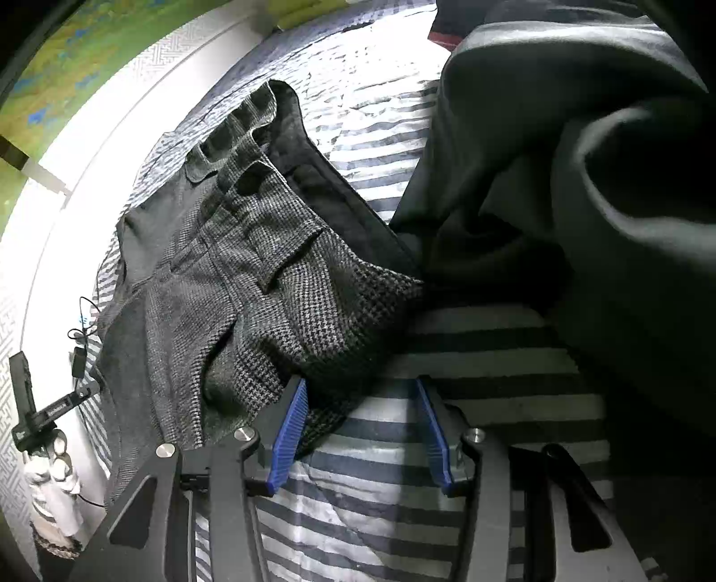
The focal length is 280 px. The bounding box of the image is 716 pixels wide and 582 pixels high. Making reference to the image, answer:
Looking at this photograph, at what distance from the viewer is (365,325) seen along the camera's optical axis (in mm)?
114

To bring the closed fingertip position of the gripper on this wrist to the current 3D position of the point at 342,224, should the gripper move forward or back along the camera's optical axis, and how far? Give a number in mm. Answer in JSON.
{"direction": "forward", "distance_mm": 26}

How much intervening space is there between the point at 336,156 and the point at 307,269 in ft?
0.345

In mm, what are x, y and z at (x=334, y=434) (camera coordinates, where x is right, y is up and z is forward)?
(-12, -62, 126)

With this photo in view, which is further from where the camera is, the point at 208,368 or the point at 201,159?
the point at 201,159

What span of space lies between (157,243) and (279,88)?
0.766 feet

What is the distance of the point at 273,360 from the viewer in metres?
0.126

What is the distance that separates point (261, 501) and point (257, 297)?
12.5cm

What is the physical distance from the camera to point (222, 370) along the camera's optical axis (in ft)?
0.464

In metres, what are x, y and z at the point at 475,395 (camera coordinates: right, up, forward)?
(0.050, -0.037, 0.105)

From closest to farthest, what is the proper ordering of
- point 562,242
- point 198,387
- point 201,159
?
point 562,242 → point 198,387 → point 201,159

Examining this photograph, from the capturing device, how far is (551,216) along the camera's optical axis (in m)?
0.066

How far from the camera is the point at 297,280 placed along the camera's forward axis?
139 mm

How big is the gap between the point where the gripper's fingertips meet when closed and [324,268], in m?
0.060

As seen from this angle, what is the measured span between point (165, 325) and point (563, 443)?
276 mm

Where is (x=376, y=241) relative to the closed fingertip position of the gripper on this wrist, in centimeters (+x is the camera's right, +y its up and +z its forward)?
(0.8, 7.2, 1.4)

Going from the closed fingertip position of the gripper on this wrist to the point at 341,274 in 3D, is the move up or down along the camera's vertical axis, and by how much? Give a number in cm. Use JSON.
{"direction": "up", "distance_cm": 5.2}

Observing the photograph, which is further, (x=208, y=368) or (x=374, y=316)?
(x=208, y=368)

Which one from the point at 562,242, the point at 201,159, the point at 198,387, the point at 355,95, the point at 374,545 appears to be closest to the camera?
the point at 562,242

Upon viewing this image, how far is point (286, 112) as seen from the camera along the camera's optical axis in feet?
0.733

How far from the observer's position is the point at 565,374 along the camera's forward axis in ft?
0.295

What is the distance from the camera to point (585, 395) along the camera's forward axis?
0.273 ft

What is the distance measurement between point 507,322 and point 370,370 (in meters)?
0.066

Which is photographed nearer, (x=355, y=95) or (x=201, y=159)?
(x=355, y=95)

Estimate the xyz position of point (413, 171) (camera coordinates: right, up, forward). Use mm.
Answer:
(33, 81, 146)

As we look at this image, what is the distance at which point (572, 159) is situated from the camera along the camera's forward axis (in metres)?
0.047

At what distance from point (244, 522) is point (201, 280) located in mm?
191
